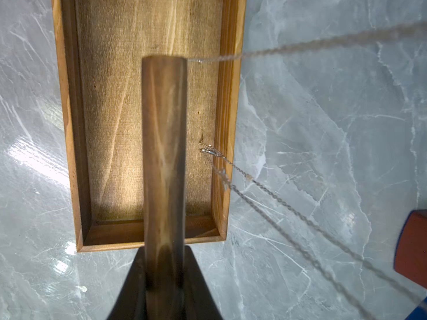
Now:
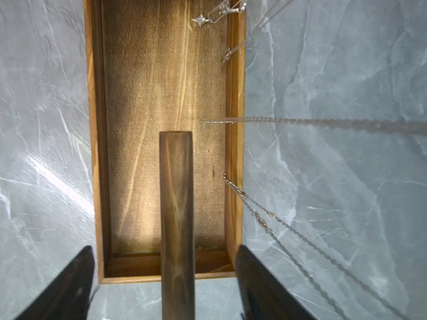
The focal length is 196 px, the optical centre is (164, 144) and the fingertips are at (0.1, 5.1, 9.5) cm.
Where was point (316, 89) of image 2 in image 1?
[285, 17]
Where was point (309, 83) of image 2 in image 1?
[277, 11]
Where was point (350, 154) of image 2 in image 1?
[321, 91]
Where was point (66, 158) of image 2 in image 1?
[3, 124]
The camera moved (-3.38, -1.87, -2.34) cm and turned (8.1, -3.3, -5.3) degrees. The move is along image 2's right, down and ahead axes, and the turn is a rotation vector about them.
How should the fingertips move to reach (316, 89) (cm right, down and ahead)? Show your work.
Match in image 1: (285, 17)
Lens distortion: small, but non-square pixels can throw off triangulation
Estimated depth ≈ 22.7 cm
Right of the camera ≈ 17.6 cm
Down from the camera ≈ -6.0 cm
Offset = (right, down, depth) - fingertips = (17.6, -6.0, 22.7) - (0.1, 5.1, 9.5) = (17.5, -11.1, 13.2) cm
If I closed now, would that point be between the fingertips? no
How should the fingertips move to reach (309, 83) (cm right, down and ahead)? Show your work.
Match in image 1: (277, 11)
Lens distortion: small, but non-square pixels can throw off triangulation
Estimated depth ≈ 22.7 cm
Right of the camera ≈ 16.8 cm
Down from the camera ≈ -6.6 cm
Offset = (right, down, depth) - fingertips = (16.8, -6.6, 22.7) - (0.1, 5.1, 9.5) = (16.7, -11.7, 13.2) cm
If I closed now, would that point be between the fingertips? no
